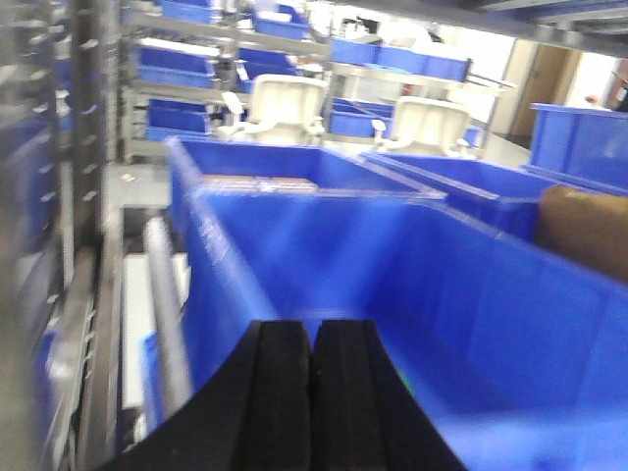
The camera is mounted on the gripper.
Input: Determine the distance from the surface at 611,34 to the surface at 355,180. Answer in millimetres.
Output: 805 mm
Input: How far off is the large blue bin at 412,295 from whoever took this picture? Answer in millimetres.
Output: 634 mm
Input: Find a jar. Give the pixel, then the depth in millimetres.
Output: This image doesn't seem to have a jar in it.
